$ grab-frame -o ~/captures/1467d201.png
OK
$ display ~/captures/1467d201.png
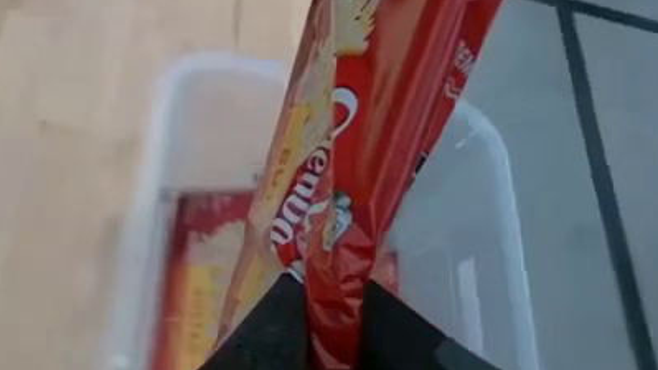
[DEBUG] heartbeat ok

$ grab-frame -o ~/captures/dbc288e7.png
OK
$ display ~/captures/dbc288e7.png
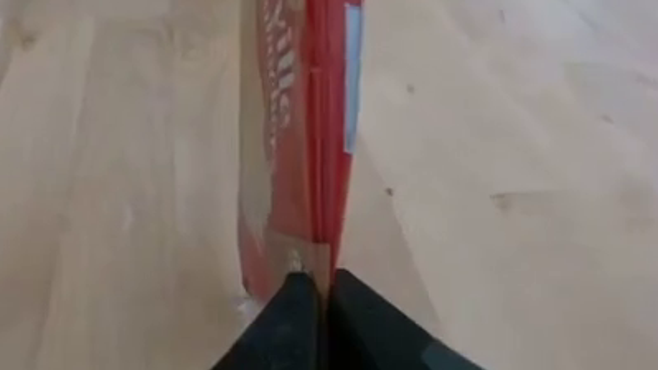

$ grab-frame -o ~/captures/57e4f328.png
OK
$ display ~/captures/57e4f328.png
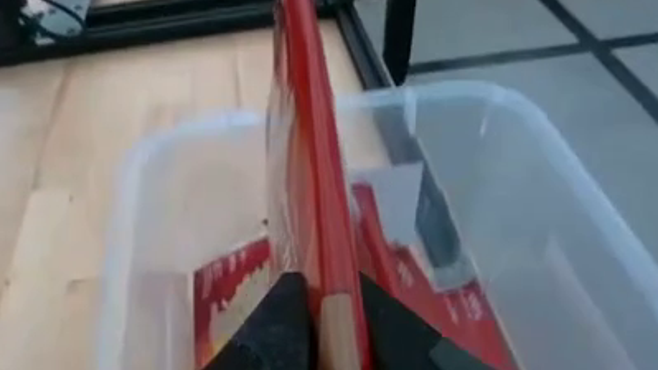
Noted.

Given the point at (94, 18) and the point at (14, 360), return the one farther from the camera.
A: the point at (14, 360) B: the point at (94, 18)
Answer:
B
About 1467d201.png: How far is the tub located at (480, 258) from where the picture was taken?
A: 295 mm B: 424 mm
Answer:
A
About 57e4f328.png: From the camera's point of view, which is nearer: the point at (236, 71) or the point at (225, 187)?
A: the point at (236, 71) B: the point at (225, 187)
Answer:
B
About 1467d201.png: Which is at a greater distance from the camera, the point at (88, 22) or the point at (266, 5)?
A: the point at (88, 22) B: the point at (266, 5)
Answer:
B
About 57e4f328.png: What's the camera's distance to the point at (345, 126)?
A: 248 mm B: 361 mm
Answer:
A
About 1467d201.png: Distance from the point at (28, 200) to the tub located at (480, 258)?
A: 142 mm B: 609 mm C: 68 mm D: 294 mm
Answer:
D
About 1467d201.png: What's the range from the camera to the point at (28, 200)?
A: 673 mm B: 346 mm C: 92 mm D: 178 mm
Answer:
B
